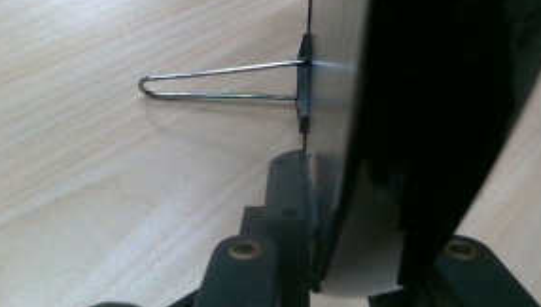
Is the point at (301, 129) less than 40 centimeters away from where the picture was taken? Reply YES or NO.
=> YES
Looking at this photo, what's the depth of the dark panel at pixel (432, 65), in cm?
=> 4.1 centimeters
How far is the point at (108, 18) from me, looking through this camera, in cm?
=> 20.4 centimeters
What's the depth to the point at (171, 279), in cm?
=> 15.0 centimeters
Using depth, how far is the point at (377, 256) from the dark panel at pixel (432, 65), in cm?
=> 3.3 centimeters
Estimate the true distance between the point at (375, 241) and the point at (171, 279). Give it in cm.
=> 10.9 centimeters
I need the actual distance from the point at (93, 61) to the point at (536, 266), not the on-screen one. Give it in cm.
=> 22.1 centimeters
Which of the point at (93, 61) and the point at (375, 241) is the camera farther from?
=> the point at (93, 61)
